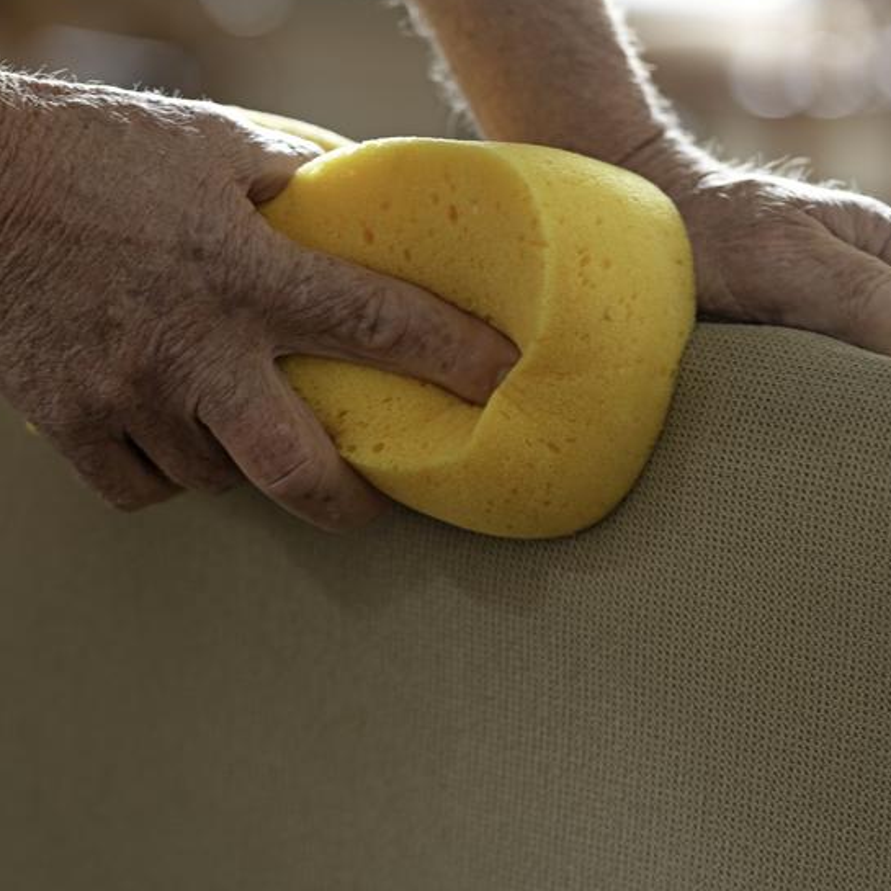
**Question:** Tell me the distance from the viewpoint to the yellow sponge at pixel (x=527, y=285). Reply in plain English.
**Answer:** Roughly 65.1 cm from the viewpoint.

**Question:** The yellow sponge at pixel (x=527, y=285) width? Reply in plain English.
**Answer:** Looks like 11.1 cm.

